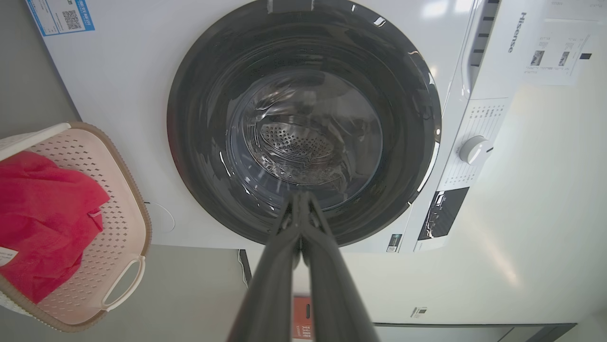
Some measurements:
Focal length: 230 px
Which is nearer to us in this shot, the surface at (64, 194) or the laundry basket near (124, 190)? the surface at (64, 194)
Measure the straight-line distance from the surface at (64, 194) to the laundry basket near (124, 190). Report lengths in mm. 96 millimeters
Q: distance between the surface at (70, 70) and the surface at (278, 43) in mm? 409 millimeters
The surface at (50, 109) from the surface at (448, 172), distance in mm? 794 millimeters
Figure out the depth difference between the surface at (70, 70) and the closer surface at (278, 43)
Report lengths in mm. 61 millimeters
